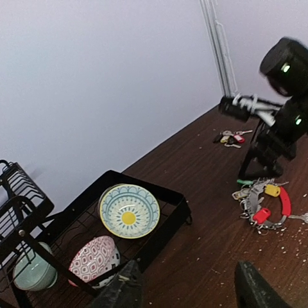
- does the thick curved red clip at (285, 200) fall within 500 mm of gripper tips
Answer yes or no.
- Yes.
